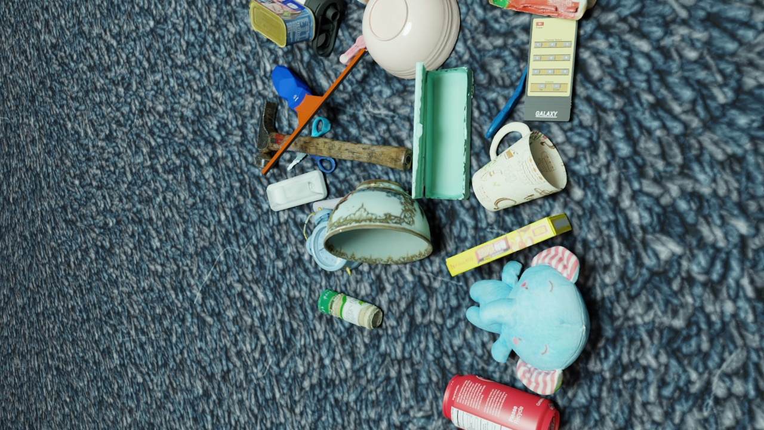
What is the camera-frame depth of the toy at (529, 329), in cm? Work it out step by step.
Opposite edges: (546, 248), (546, 395)
Actual size across the line of sight ≈ 18.8 cm
Apparent size = 395 - 248 = 147 px
Focal length ≈ 550 px
Depth = focal length · actual size / apparent size = 550 · 18.8 / 147 = 70.3 cm
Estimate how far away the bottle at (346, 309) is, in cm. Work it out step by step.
Opposite edges: (319, 298), (382, 321)
Actual size across the line of sight ≈ 11.0 cm
Apparent size = √((382 - 319)² + (321 - 298)²) = 67 px
Depth = focal length · actual size / apparent size = 550 · 11.0 / 67 = 90.3 cm
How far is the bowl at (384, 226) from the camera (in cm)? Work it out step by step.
Opposite edges: (324, 238), (431, 238)
Actual size across the line of sight ≈ 15.6 cm
Apparent size = 431 - 324 = 107 px
Depth = focal length · actual size / apparent size = 550 · 15.6 / 107 = 80.2 cm
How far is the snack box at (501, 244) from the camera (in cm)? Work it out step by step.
Opposite edges: (447, 268), (568, 219)
Actual size across the line of sight ≈ 17.1 cm
Apparent size = √((568 - 447)² + (268 - 219)²) = 131 px
Depth = focal length · actual size / apparent size = 550 · 17.1 / 131 = 71.8 cm
